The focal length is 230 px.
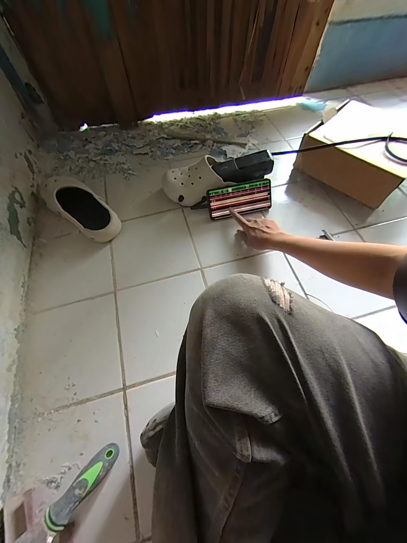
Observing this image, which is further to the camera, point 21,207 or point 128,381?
point 21,207

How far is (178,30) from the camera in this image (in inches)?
26.90

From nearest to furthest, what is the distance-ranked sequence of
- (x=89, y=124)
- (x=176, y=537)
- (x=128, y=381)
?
(x=176, y=537) < (x=128, y=381) < (x=89, y=124)

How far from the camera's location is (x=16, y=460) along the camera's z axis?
1.244ft

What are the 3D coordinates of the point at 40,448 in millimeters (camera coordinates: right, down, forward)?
(-274, 298, 386)

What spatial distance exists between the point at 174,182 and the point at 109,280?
298 mm

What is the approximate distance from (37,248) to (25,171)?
9.33 inches

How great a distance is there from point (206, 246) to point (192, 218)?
9.2 centimetres

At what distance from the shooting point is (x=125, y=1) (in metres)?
0.597

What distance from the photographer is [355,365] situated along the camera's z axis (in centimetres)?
24.9

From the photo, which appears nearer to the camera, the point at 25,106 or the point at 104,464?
the point at 104,464

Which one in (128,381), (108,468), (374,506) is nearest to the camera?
(374,506)

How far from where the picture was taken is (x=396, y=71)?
3.211 ft

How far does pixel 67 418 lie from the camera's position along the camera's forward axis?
40.5cm

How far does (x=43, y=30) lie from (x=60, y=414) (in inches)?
36.05

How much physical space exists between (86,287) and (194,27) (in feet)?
2.658

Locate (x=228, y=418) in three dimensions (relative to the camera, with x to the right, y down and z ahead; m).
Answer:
(0.024, 0.142, 0.221)

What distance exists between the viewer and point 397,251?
29.6cm

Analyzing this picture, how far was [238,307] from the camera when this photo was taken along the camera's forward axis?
239 mm

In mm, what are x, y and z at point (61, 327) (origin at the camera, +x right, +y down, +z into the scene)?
(-302, 120, 486)

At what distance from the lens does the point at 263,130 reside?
80.3cm

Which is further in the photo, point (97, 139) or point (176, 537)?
point (97, 139)

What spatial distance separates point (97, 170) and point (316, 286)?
0.708 m
